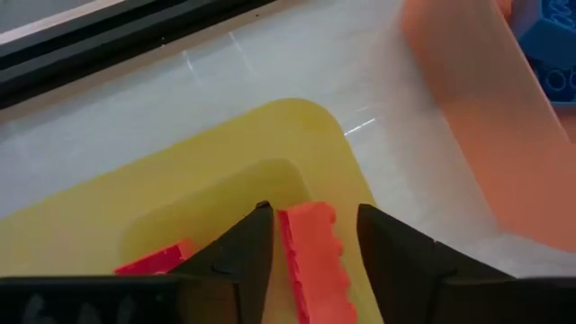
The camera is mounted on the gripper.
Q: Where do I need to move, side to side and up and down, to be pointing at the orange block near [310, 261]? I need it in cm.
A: left: 0.2 cm, then down: 2.3 cm
